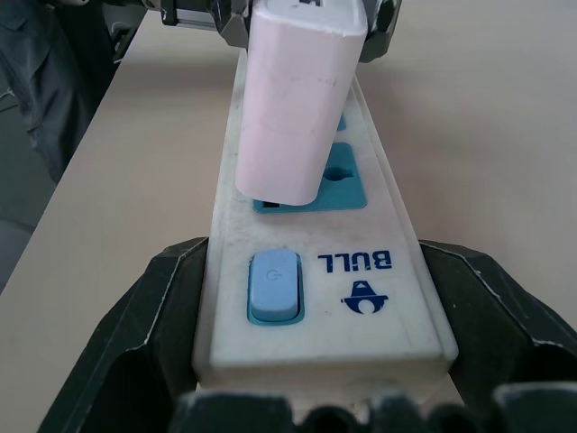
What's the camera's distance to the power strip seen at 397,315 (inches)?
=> 3.1
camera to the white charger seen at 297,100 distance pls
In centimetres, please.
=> 7.7
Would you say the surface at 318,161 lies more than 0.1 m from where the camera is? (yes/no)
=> No.
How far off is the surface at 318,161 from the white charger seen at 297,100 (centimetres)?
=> 1.6
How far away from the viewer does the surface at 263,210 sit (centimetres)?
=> 10.0
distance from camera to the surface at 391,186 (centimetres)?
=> 10.6
